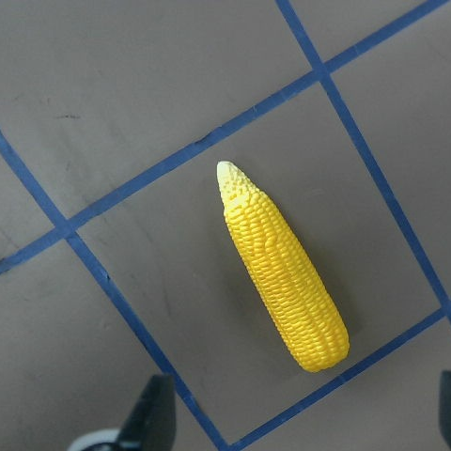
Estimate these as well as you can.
Looking down the gripper's axis, the fingertips are behind the corn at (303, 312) by 167mm.
